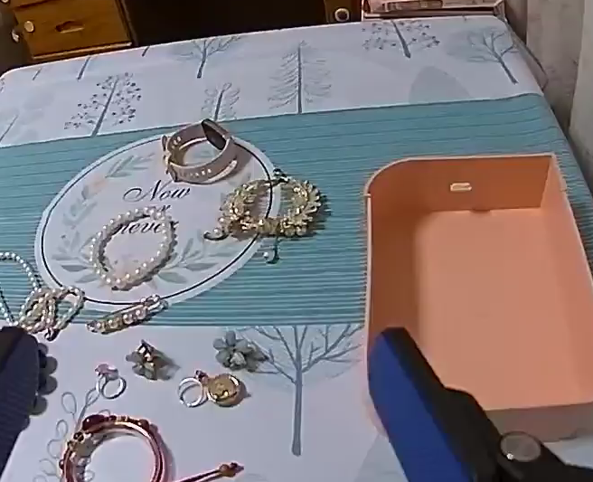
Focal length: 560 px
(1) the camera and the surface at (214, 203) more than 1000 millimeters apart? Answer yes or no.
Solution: no
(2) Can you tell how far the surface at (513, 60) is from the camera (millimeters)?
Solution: Its depth is about 510 millimeters.
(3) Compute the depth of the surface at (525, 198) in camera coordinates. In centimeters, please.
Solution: Approximately 36.3 centimeters.
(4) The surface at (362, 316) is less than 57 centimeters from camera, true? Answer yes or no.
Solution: yes
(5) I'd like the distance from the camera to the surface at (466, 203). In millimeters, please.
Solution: That's 370 millimeters.
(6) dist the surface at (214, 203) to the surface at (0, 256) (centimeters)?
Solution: 18.4 centimeters
